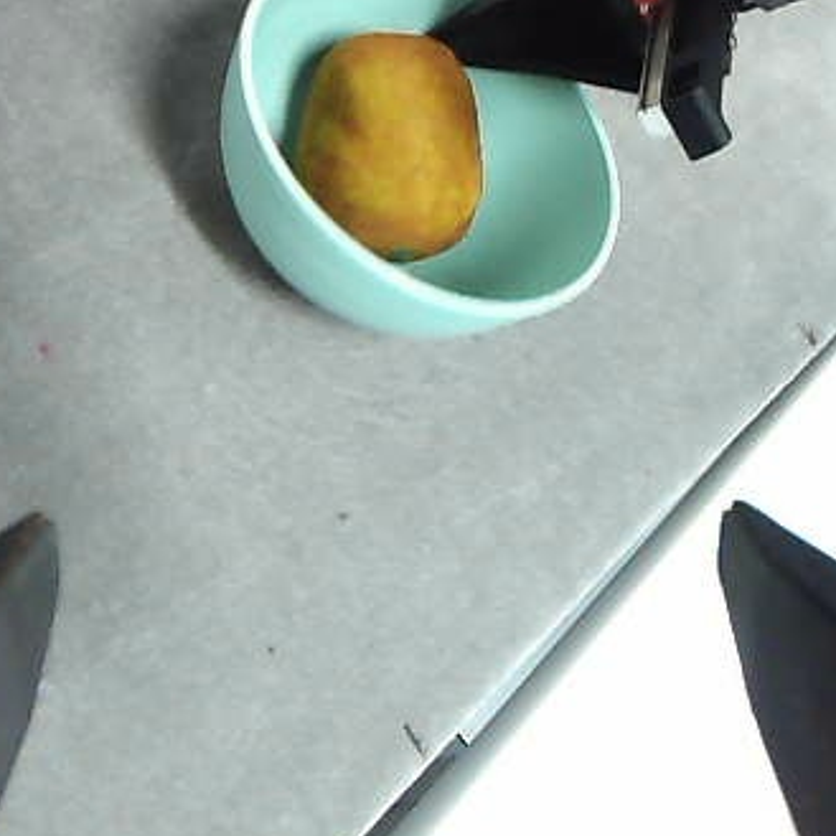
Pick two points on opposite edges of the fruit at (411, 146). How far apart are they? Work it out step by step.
Real size ≈ 5.3 cm
Edge pixels: (296, 146), (481, 146)
Size in the image = 481 - 296 = 185 px
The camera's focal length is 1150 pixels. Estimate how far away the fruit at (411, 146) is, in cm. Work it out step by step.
Depth = focal length * real size / size in the image = 1150 * 5.3 / 185 = 32.9 cm
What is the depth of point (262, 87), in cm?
33.0
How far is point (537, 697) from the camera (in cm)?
32.1
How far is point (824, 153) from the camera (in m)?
0.475
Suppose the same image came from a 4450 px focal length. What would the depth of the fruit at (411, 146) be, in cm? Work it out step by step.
Depth = focal length * real size / size in the image = 4450 * 5.3 / 185 = 127.5 cm
